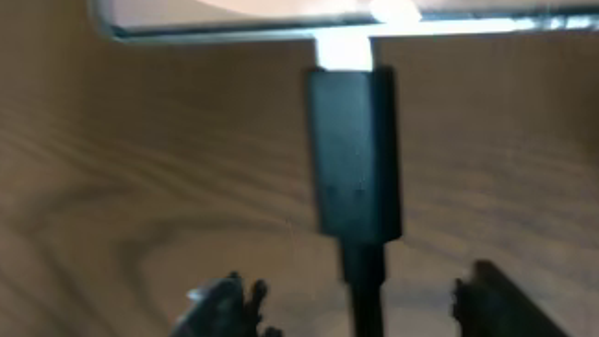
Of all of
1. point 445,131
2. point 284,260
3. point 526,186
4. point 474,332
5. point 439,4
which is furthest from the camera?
point 284,260

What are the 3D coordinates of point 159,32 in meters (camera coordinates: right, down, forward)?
(-0.018, -0.018, 0.079)

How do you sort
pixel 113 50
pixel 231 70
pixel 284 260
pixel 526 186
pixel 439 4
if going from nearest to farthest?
pixel 439 4
pixel 526 186
pixel 284 260
pixel 231 70
pixel 113 50

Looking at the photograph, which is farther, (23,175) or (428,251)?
(23,175)

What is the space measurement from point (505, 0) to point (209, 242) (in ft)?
0.83

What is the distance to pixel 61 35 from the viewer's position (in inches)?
15.94

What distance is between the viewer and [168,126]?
331 millimetres

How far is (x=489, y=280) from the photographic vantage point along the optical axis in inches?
3.38

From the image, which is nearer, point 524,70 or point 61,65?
point 524,70

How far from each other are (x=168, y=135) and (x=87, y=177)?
0.06m

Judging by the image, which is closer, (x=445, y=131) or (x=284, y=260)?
(x=445, y=131)

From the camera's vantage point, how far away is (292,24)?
6.9 cm

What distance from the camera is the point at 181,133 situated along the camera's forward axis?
325mm

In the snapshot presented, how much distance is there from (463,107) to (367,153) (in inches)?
7.20

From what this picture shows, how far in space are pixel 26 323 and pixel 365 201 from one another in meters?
0.34

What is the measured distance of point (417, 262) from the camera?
0.24 metres

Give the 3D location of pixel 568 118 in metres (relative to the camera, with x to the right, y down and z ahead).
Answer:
(0.102, -0.019, 0.219)

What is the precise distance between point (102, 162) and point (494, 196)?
22.6 centimetres

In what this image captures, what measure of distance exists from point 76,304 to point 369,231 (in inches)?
11.86

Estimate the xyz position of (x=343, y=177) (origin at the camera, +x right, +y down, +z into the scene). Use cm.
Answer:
(0.6, 0.1, 7.4)

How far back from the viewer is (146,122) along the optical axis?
0.34 m

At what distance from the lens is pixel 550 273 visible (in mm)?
213

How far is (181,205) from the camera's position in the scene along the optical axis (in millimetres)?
314
